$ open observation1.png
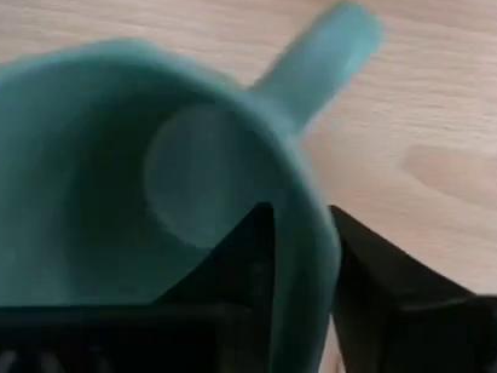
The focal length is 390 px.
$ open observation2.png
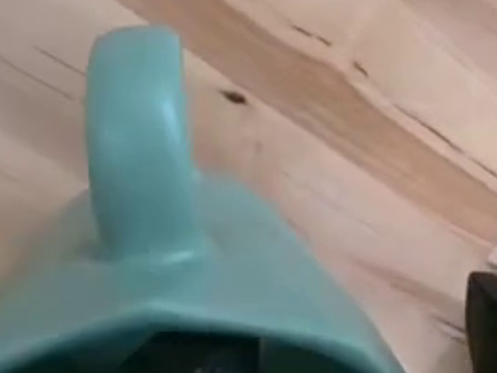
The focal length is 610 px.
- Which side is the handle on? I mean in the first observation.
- right
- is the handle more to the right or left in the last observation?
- left
